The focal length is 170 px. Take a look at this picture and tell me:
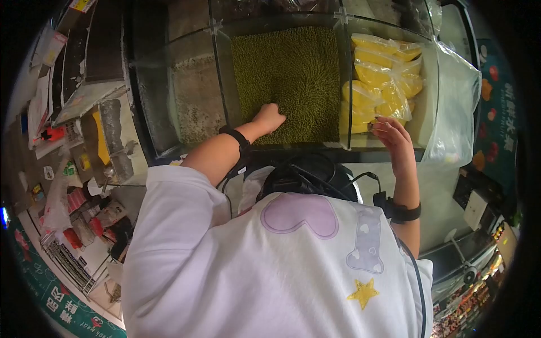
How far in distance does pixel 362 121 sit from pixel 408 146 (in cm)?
23.5

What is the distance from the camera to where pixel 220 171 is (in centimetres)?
30.4

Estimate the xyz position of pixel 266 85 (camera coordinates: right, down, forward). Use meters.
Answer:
(0.007, -0.230, 0.430)

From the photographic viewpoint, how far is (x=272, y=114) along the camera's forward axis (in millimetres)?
404

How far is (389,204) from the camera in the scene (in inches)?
10.58

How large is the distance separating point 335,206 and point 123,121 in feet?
2.822

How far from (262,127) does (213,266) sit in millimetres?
322

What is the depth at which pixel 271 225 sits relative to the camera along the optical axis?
15.7 cm

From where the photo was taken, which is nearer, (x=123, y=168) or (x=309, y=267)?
(x=309, y=267)

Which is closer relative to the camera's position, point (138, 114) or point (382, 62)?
point (382, 62)

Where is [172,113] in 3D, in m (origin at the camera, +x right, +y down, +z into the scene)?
(-0.344, -0.216, 0.568)

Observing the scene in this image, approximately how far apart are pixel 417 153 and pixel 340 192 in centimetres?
32.3

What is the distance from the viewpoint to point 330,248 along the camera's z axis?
0.476 ft

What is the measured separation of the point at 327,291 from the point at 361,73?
0.445 metres

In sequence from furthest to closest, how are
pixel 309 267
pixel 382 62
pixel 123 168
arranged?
pixel 123 168
pixel 382 62
pixel 309 267

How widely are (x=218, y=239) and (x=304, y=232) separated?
87 millimetres

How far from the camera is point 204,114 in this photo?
58.2 cm

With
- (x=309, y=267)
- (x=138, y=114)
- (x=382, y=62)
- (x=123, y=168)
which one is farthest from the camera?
(x=123, y=168)

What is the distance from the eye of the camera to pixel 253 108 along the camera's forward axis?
46.8 cm

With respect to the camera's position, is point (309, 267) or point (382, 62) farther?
point (382, 62)

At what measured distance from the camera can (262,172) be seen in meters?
0.472

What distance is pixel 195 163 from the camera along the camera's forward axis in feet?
0.875

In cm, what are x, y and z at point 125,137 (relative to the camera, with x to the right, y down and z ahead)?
(-62.0, -14.5, 58.6)
